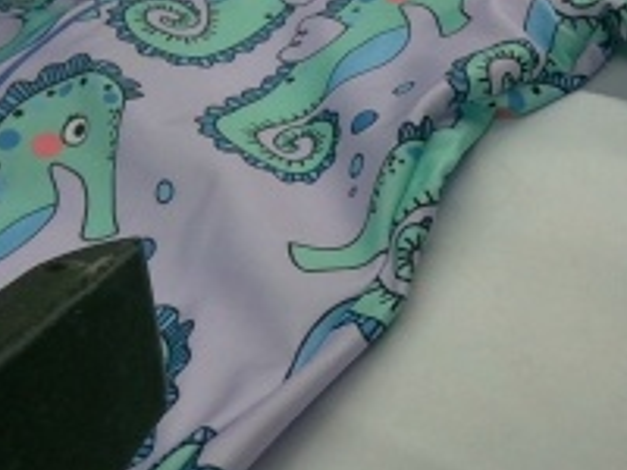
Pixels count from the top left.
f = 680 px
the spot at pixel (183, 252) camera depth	174 mm
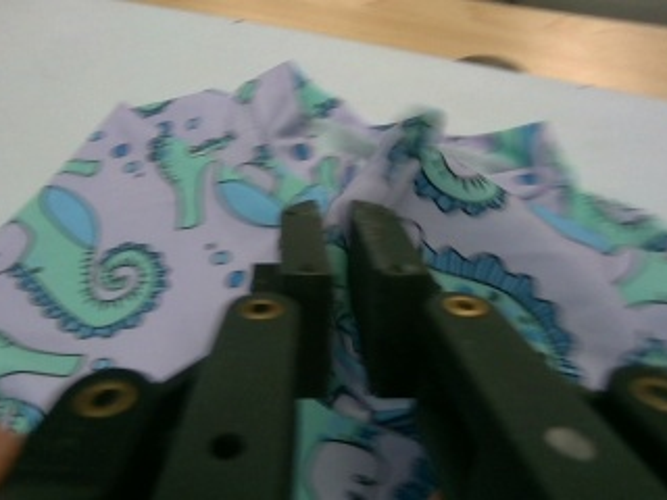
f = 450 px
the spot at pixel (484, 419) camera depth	56 mm
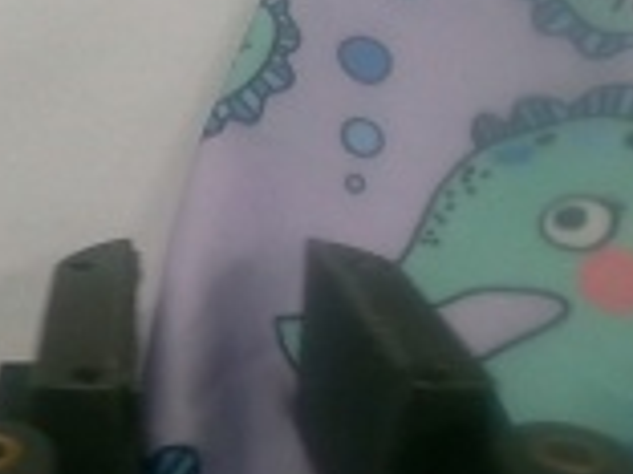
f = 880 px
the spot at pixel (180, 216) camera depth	105 mm
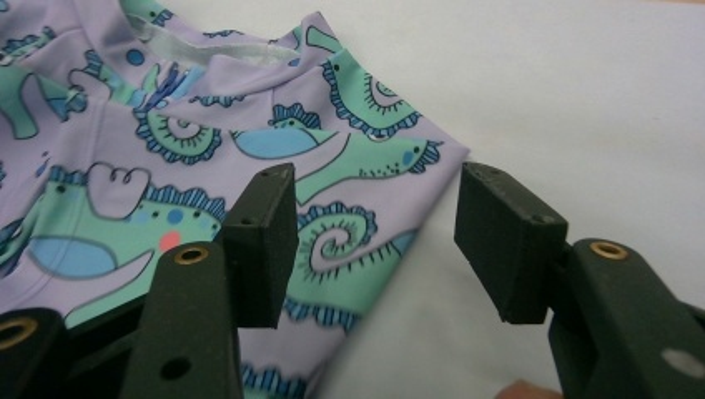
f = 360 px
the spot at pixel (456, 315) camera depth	110 mm
